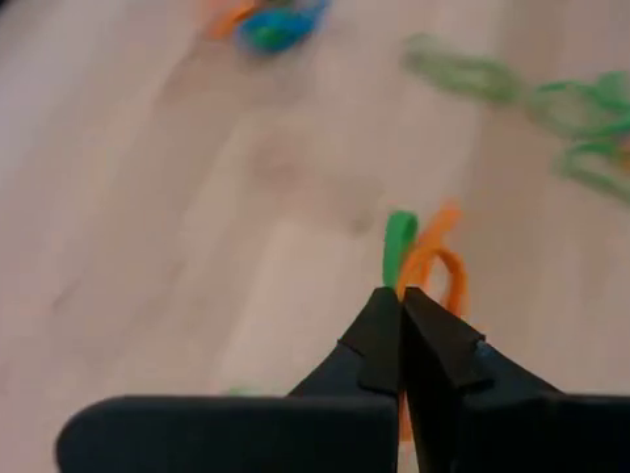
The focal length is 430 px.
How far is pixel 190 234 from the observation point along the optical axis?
22.9 cm

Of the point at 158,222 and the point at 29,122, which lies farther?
the point at 29,122

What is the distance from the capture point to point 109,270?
0.221 m

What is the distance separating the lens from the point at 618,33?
0.295 metres

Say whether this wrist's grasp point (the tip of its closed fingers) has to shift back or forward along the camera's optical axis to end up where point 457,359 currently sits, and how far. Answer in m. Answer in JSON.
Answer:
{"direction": "back", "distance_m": 0.041}

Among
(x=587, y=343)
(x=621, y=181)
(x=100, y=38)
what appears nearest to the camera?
(x=587, y=343)

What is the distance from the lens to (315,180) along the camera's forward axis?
0.242m

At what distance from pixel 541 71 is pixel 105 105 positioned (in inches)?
10.96

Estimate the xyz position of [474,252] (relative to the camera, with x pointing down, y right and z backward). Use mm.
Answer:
(9, 89, -228)

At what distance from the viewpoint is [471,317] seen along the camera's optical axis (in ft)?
0.705

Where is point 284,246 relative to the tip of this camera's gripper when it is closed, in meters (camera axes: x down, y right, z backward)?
(-0.015, -0.037, -0.120)

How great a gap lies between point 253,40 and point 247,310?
0.165m

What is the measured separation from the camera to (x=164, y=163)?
0.799 ft

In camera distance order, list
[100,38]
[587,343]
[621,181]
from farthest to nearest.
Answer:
[100,38] > [621,181] > [587,343]

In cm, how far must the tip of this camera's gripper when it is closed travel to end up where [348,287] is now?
11.2

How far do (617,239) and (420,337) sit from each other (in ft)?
0.728

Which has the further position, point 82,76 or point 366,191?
point 82,76

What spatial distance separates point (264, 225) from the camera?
23.2cm

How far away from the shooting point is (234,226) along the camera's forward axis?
23.1cm

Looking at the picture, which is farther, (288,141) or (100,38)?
(100,38)

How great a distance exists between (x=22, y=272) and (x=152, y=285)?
62mm

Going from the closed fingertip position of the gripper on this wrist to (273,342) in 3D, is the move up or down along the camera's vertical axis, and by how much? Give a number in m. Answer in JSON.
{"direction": "down", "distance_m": 0.031}

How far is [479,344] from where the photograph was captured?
0.235 ft

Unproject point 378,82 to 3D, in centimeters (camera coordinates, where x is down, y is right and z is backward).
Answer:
(-9.8, 4.1, -26.9)

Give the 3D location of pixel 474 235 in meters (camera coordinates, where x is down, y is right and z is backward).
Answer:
(0.000, 0.090, -0.232)

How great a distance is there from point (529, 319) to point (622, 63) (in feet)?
0.696
